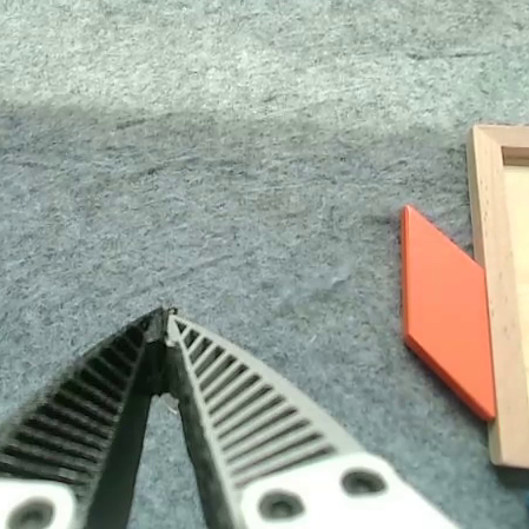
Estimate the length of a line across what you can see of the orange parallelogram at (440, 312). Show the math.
Real size ≈ 2.7 cm
Edges: (401, 316), (487, 309)
Apparent size = √((487 - 401)² + (316 - 309)²) = 86 px
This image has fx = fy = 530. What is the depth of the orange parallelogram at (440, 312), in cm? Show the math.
Depth = focal length × real size / apparent size = 530 × 2.7 / 86 = 16.6 cm
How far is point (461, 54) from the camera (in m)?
0.223
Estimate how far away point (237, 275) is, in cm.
19.4
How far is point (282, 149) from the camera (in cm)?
21.3
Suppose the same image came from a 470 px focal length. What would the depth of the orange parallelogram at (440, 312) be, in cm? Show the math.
Depth = focal length × real size / apparent size = 470 × 2.7 / 86 = 14.8 cm
